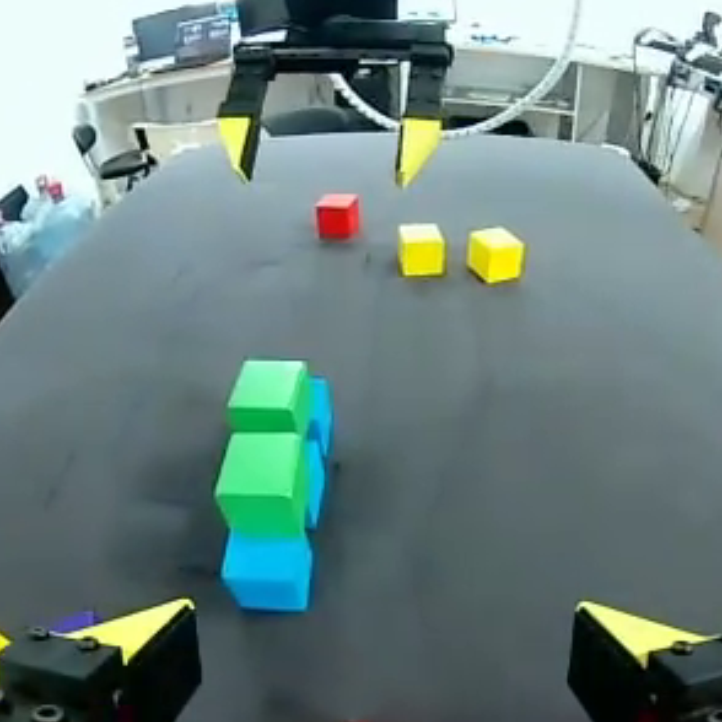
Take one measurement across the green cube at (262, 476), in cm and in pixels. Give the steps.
Real span: about 4.0 cm
Opposite edges: (262, 435), (262, 536)
Span in the image = 536 - 435 = 101 px
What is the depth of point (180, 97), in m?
2.668
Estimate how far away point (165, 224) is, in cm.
49.1
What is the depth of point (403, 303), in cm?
36.3
